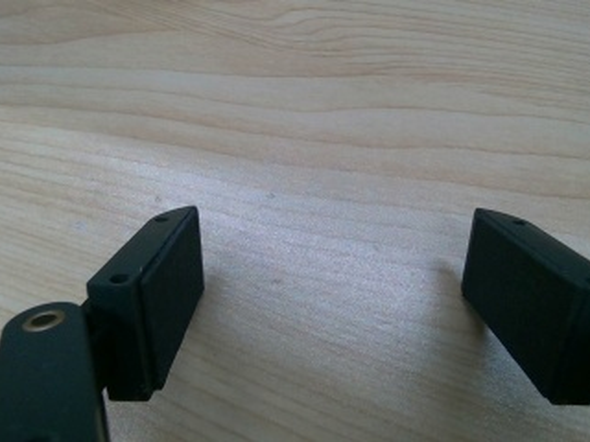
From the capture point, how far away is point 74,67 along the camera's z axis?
0.474 ft

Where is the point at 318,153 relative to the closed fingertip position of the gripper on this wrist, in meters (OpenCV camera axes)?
(-0.003, -0.027, 0.012)

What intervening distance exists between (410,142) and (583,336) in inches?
3.10

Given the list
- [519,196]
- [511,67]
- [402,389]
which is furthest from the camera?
[511,67]

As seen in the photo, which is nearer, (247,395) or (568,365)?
(568,365)

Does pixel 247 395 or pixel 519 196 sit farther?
pixel 519 196

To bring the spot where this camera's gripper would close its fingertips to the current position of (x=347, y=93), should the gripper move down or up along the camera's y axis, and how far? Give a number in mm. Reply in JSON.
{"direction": "up", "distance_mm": 50}

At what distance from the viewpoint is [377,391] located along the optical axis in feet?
0.298

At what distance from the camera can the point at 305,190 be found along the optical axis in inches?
4.64

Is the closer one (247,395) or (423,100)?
(247,395)

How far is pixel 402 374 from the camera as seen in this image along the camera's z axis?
92mm

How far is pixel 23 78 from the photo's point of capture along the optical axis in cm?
14.2

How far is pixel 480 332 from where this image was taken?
0.317 feet

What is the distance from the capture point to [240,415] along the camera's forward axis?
0.291 feet

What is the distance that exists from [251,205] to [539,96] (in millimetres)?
105

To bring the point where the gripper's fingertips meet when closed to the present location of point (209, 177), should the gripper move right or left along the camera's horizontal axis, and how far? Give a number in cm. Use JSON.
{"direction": "left", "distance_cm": 3.6}

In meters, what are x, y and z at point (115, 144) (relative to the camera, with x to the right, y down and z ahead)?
(-0.057, -0.024, 0.127)

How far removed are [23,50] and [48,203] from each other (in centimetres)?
7.3

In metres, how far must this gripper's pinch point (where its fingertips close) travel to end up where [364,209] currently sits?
0.014

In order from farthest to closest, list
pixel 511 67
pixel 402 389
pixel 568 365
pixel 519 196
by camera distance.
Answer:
pixel 511 67
pixel 519 196
pixel 402 389
pixel 568 365

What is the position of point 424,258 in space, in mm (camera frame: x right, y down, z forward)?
(35, 10, 107)

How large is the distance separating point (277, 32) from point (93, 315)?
0.417 feet

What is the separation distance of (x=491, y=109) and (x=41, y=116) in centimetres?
15.0

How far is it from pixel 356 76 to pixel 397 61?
1.7cm

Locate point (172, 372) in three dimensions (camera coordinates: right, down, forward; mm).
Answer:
(-28, 35, 93)

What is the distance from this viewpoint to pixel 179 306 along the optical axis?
0.078 m

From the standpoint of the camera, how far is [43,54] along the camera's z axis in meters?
0.148
